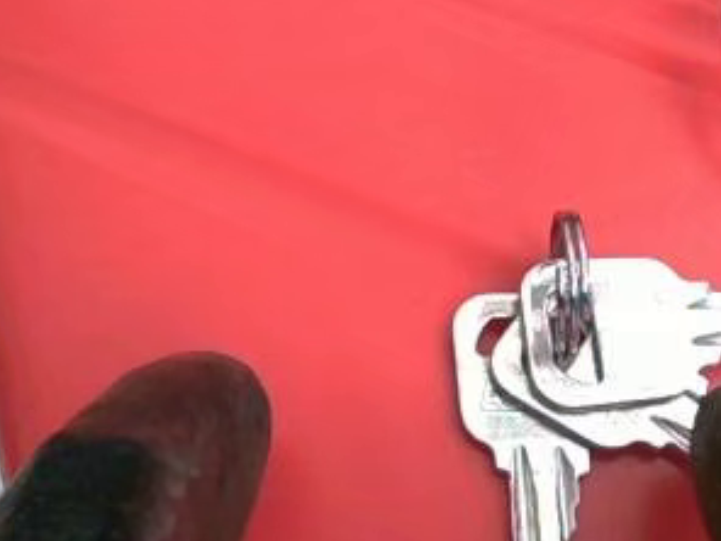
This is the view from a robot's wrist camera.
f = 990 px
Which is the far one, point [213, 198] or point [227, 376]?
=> point [213, 198]
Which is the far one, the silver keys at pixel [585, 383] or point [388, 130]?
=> point [388, 130]
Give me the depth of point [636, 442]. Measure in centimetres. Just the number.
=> 10.9
